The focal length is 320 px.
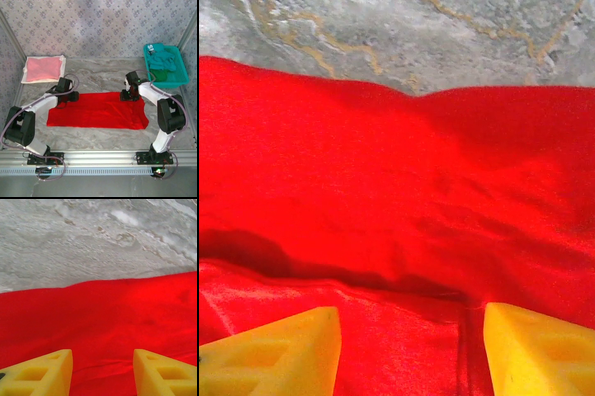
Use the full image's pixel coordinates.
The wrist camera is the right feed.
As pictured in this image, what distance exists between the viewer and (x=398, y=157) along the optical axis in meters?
0.12

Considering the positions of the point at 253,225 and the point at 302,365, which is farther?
the point at 253,225

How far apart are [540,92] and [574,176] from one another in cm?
3.2

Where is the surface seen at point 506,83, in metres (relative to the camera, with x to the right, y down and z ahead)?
(0.040, -0.042, 0.116)

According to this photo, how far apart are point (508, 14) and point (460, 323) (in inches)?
4.57

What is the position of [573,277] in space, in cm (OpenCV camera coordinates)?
(6.7, 3.0, 11.8)

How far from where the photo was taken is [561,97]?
0.357 ft

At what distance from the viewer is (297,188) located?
13.6 centimetres

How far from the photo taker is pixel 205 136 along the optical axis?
0.446 feet

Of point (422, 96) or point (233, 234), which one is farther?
point (233, 234)

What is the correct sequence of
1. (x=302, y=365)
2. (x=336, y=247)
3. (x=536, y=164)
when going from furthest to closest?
(x=336, y=247) > (x=536, y=164) > (x=302, y=365)

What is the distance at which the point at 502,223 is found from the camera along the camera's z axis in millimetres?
119

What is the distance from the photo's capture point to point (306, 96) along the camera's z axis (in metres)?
0.12

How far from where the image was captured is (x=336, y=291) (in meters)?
0.13

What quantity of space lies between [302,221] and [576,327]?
0.11 m

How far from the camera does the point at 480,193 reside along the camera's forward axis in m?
0.12

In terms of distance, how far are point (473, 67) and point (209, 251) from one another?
0.14 metres
